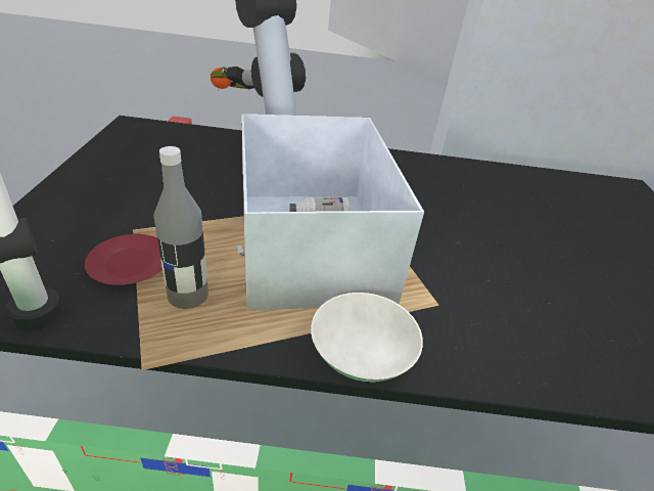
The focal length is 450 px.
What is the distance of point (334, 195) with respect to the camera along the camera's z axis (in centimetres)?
119.2

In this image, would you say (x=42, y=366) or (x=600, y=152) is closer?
(x=42, y=366)

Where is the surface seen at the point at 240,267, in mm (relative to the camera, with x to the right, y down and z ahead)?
(-180, 46, 942)

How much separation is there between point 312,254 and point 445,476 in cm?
46.0

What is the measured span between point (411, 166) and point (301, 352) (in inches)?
31.21

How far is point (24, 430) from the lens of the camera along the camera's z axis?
0.378 meters

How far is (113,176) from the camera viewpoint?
1173 millimetres

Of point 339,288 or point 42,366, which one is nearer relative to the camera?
point 339,288

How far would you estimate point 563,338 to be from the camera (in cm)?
87.0

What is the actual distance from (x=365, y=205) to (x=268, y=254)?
16.28 inches

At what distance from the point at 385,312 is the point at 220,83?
971 millimetres

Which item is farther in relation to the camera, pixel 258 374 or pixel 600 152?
pixel 600 152

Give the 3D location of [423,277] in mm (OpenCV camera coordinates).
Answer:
(208, 69, 972)

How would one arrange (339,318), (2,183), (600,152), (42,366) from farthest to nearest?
(600,152) → (42,366) → (339,318) → (2,183)

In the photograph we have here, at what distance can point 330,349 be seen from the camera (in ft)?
2.566

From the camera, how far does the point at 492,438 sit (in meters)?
1.501

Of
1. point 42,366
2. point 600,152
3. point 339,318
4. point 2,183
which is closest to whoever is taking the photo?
point 2,183

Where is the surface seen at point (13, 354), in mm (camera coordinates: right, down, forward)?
(-1095, 380, 1579)

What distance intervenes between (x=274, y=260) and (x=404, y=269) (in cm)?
24.4

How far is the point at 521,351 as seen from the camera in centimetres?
83.3

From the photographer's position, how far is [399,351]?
2.584ft

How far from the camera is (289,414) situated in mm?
1498

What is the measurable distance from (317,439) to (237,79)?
113.4 centimetres
